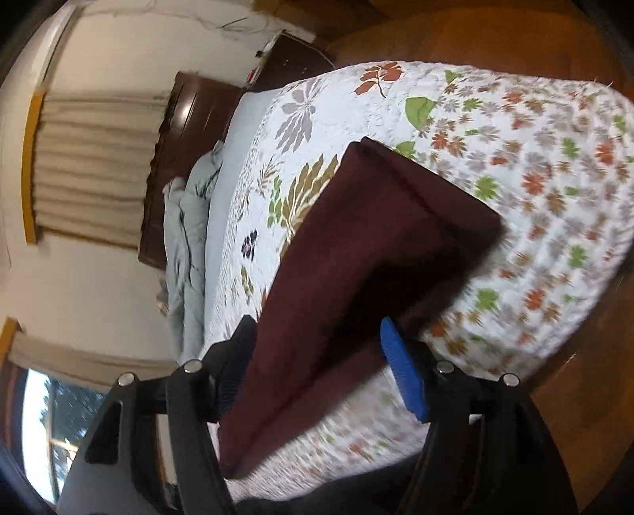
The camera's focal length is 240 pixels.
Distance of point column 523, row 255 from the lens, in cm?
It's about 9.0cm away.
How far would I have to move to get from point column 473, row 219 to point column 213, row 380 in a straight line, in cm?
13.5cm or so.
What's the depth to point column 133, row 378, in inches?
Close to 2.4in.
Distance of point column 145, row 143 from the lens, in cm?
Around 138.5cm.
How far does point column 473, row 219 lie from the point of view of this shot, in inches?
It's roughly 4.2in from the lens.
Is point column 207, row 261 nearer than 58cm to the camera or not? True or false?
false
